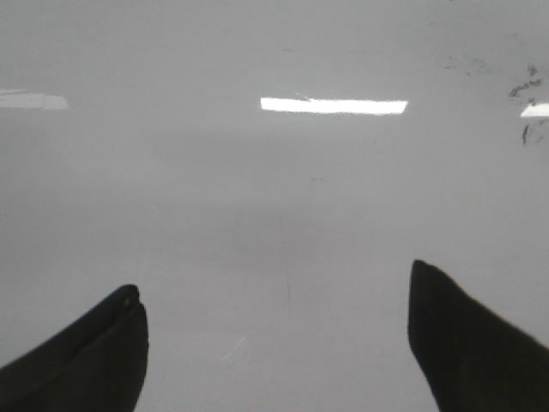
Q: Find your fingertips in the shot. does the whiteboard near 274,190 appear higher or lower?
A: higher
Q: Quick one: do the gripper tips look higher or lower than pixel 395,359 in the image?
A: higher
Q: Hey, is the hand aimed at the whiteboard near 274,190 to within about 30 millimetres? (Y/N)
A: N
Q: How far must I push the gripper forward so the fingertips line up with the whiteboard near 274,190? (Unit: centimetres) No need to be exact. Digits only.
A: 22
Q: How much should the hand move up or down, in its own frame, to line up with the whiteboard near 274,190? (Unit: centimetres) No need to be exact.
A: down: 4
